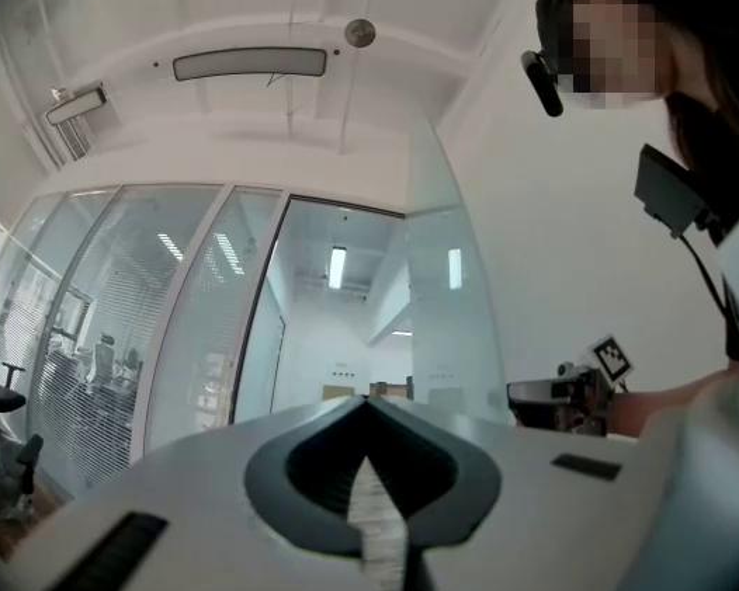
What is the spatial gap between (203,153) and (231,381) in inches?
76.76

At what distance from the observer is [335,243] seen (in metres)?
3.86

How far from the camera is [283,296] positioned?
3.73 metres

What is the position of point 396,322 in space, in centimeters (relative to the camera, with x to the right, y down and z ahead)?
(44.7, 43.8, 343.0)

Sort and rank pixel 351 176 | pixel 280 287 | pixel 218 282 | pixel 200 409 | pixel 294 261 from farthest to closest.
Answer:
pixel 294 261 → pixel 280 287 → pixel 351 176 → pixel 218 282 → pixel 200 409

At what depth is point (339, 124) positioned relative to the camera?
1.99 metres

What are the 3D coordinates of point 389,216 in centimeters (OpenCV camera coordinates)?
(15.7, -60.6, 156.8)

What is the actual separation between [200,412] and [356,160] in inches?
83.19

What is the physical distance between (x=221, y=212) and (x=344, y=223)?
2.42 metres

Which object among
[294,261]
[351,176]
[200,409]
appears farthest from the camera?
[294,261]

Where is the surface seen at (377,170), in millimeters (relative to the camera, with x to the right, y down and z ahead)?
(69, -1107, 1711)

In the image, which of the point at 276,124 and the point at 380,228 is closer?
the point at 276,124

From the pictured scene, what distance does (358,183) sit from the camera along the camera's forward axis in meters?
1.58

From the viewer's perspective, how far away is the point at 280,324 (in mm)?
3853

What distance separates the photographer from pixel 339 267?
3.35 m

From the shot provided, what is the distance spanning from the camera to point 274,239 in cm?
123.4

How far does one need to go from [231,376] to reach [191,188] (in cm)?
144.1

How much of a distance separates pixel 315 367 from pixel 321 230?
283.0 cm

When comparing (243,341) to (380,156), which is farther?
(380,156)

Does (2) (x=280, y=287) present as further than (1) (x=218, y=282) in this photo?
Yes

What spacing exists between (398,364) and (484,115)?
15.766 feet

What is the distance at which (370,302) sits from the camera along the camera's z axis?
16.242 ft

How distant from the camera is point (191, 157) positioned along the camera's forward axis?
4.408 feet
